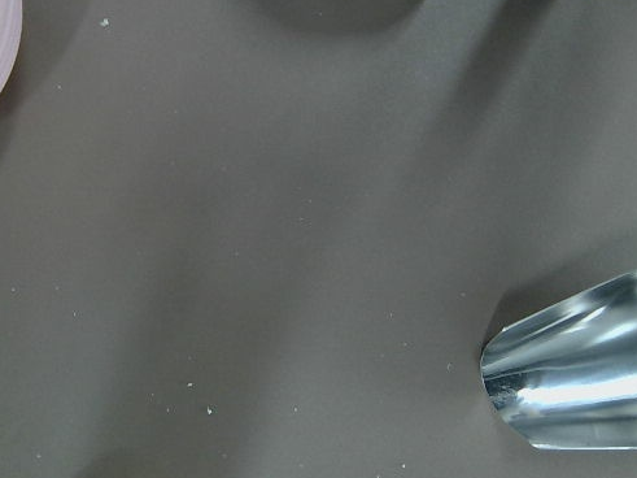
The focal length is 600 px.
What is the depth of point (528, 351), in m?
0.34
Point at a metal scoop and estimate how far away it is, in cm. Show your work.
Position in the image: (590, 359)
Endpoints: (577, 294), (577, 450)
Apparent size = 450 − 294 = 156 px
Physical size ≈ 8.6 cm
Distance from the camera = focal length × physical size / apparent size = 600 × 8.6 / 156 = 33.1 cm
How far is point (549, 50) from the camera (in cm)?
36.0
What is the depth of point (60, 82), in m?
0.38
